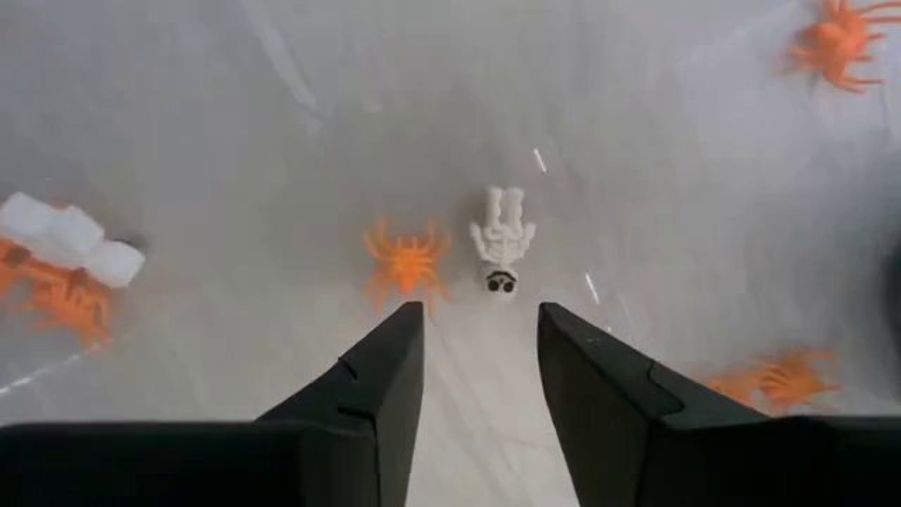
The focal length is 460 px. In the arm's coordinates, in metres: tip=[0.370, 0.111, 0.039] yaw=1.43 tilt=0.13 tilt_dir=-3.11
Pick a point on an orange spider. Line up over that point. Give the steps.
Orange spider: at (404, 268)
Going straight down, the gripper lands at: (484, 288)
Error right in the picture ≈ -0.025 m
Error up in the picture ≈ 0.005 m
Picture right, in the arm's axes = (cos(yaw), sin(yaw)) = (cos(1.43), sin(1.43)) = (0.140, 0.990)
Picture up, in the arm's axes = (-sin(yaw), cos(yaw)) = (-0.990, 0.140)
Move = error right × picture right + error up × picture up = -0.025 × (0.140, 0.990) + 0.005 × (-0.990, 0.140) = (-0.008, -0.024) m
Target = tip + move = (0.370, 0.111) + (-0.008, -0.024) = (0.362, 0.087) m
Length of the move = √((-0.008)² + (-0.024)²) = 0.025 m
Lined up before the move (within 0.02 m)? 0.025 ≥ 0.02, so no
